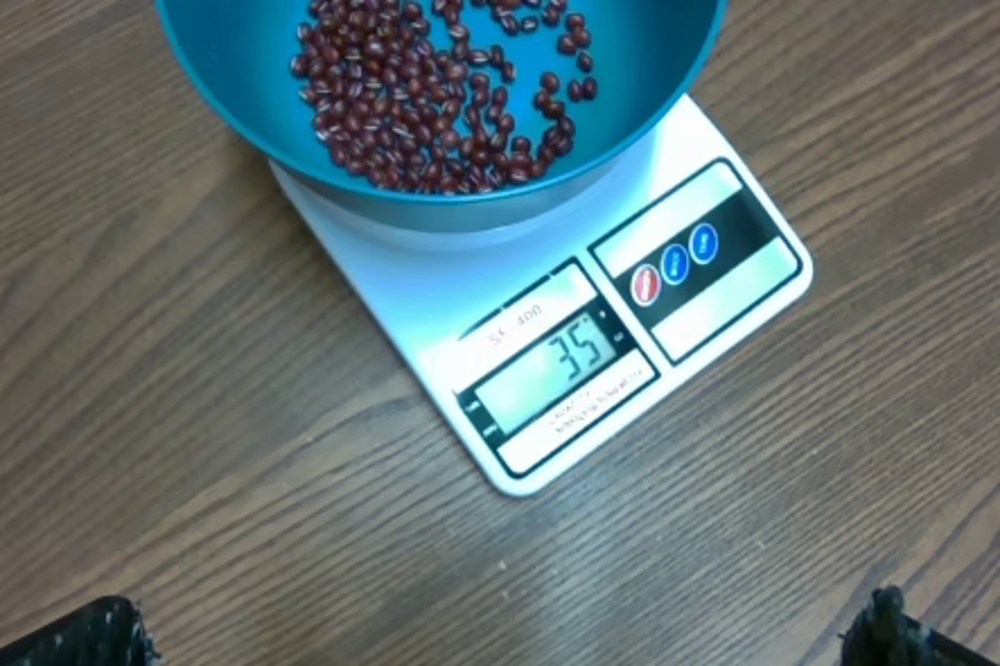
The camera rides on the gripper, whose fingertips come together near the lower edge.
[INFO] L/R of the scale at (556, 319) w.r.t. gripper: right
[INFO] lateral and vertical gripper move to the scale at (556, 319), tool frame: 0.7 in to the right, 1.1 in down
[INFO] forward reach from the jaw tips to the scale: 7.3 in
